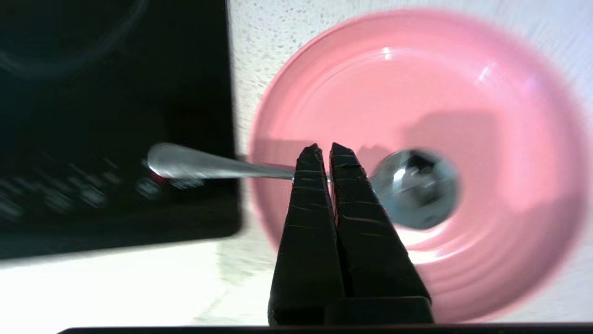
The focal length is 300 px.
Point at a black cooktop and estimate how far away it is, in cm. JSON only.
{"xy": [111, 115], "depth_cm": 24.3}
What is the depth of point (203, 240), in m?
0.22
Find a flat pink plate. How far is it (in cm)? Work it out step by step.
Pixel: (486, 93)
Edge pixels: (313, 39), (565, 254)
Size in the image = sqrt((565 - 313)^2 + (254 - 39)^2) = 331 px
Actual size ≈ 21.0 cm
Depth = focal length * actual size / size in the image = 300 * 21.0 / 331 = 19.0 cm
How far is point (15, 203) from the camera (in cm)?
23.6
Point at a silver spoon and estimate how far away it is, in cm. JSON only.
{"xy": [414, 188], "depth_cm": 20.2}
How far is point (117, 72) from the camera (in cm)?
25.0
